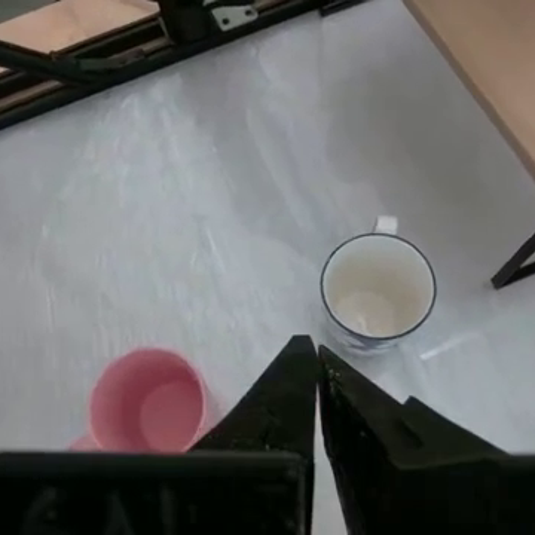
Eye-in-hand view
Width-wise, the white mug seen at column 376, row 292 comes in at 0.085 m.
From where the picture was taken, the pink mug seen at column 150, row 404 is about 0.431 m away.
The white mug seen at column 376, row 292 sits 0.361 m from the camera.
